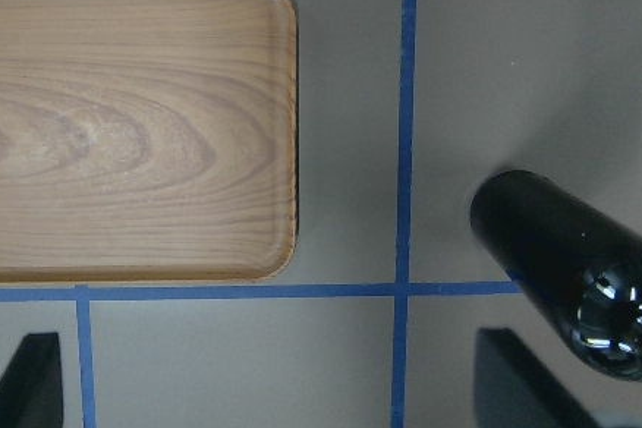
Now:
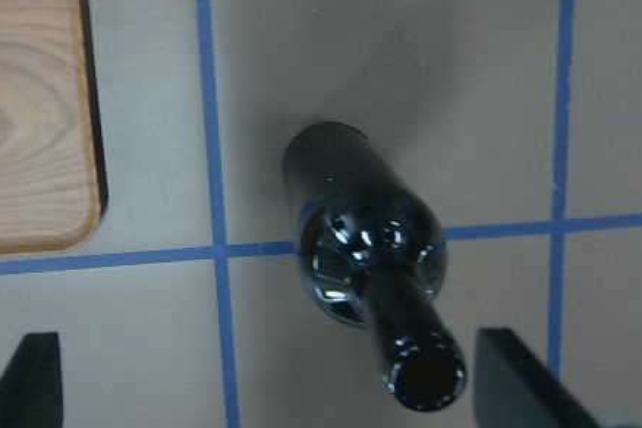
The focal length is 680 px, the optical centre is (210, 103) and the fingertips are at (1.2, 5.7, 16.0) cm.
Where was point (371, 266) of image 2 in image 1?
out of view
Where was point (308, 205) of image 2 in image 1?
[554, 259]
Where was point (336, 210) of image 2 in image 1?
[596, 267]
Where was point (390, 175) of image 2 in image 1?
[627, 231]
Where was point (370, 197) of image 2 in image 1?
[627, 255]
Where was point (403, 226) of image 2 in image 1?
out of view
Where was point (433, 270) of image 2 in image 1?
out of view
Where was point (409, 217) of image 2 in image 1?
out of view
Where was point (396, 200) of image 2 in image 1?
out of view
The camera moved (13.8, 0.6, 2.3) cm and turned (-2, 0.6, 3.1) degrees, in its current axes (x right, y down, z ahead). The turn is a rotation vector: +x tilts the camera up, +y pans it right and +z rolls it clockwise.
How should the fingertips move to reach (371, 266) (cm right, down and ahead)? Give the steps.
Match in image 1: out of view, so can't triangulate
Depth ≈ 30.5 cm
Right of the camera = (x − centre x) × depth ÷ focal length = (371 − 210) × 30.5 ÷ 680 = 7.2 cm
Down from the camera = (y − centre y) × depth ÷ focal length = (266 − 103) × 30.5 ÷ 680 = 7.3 cm
From the fingertips = (right, down, depth) − fingertips = (7.2, 7.3, 30.5) − (1.2, 5.7, 16.0) = (6.0, 1.6, 14.5) cm
Between the fingers? no
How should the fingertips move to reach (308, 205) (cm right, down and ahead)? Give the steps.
Match in image 1: (554, 259)
Lens distortion: small
Without the rotation = (554, 259) rotated by (2, -0.6, -3.1) degrees = (550, 215)
Disparity in x = 550 − 308 = 242 px
Pixels from centre = 550 − 210 = 340 px
Depth = (focal length × move right − pixels from centre × move ahead) ÷ disparity = (680 × 13.8 − 340 × 2.3) ÷ 242 = (9384 − 782) ÷ 242 = 8602 ÷ 242 = 35.5 cm
Right of the camera = (x − centre x) × depth ÷ focal length = (308 − 210) × 35.5 ÷ 680 = 5.1 cm
Down from the camera = (y − centre y) × depth ÷ focal length = (205 − 103) × 35.5 ÷ 680 = 5.3 cm
From the fingertips = (right, down, depth) − fingertips = (5.1, 5.3, 35.5) − (1.2, 5.7, 16.0) = (3.9, -0.4, 19.5) cm
Between the fingers? no
